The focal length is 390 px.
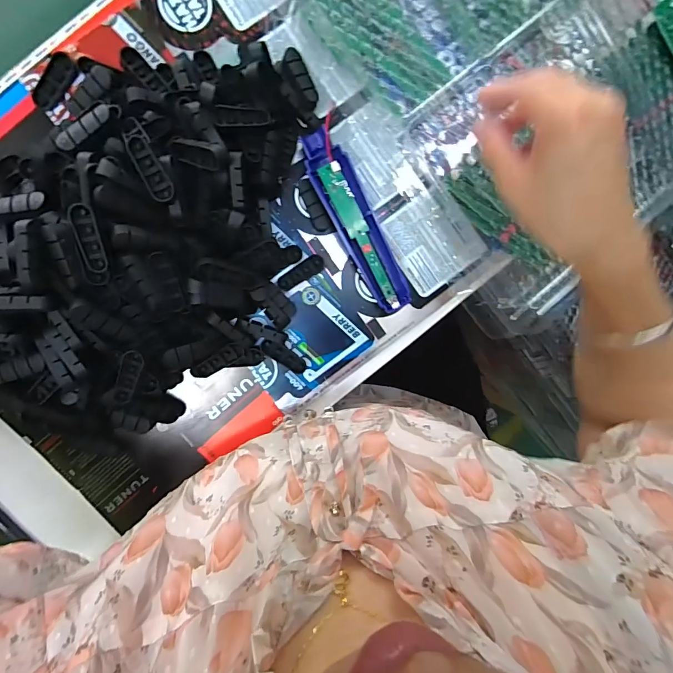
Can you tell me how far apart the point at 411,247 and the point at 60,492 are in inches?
16.27

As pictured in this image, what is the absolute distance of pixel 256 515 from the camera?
263 millimetres

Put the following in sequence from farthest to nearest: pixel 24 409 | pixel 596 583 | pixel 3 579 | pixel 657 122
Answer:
pixel 657 122 → pixel 24 409 → pixel 3 579 → pixel 596 583

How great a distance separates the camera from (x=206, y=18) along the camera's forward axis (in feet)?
1.12

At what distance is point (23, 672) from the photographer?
19.6cm

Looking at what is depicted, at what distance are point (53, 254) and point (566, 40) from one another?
50.3 cm

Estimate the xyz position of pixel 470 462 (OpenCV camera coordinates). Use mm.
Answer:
(88, 83, 259)

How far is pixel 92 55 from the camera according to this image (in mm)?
333

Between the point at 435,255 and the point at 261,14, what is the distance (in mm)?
263

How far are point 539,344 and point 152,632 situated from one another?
59.3 centimetres

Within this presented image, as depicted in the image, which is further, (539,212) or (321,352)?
(321,352)

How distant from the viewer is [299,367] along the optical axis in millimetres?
371

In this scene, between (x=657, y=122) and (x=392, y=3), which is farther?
(x=657, y=122)

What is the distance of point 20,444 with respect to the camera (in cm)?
36.6

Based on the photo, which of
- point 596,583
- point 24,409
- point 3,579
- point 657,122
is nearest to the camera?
point 596,583

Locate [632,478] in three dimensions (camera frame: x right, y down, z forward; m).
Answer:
(0.184, 0.088, 0.243)

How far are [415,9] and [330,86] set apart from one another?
106 millimetres

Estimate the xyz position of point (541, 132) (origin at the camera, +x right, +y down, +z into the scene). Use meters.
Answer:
(0.123, -0.122, 0.234)

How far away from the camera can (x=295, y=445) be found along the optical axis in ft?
1.00

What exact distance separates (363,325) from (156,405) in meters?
0.20

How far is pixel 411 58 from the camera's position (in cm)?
34.9

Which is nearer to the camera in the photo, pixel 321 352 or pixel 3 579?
pixel 3 579

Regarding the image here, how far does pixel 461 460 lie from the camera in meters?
0.26
